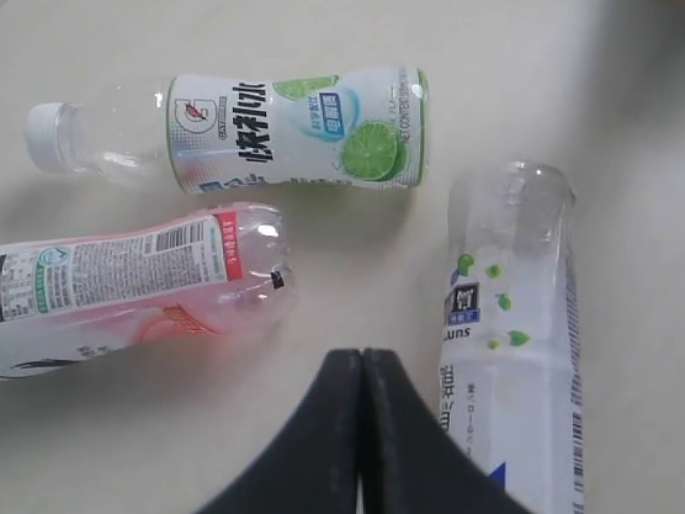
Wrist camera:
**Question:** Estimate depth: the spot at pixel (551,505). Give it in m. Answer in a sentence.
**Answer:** The estimated depth of the spot at pixel (551,505) from the camera is 0.237 m.

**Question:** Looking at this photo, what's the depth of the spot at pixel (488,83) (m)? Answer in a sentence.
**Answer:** The spot at pixel (488,83) is at a depth of 0.400 m.

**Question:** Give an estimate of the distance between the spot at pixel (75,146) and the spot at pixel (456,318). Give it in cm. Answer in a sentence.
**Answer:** The spot at pixel (75,146) and the spot at pixel (456,318) are 23.0 cm apart.

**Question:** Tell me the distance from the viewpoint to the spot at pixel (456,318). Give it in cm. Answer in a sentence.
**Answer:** The spot at pixel (456,318) is at a depth of 27.9 cm.

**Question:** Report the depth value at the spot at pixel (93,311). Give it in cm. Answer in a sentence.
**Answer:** Relative to the camera, the spot at pixel (93,311) sits at a depth of 28.6 cm.

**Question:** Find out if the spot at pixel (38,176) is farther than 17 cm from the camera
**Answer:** Yes.

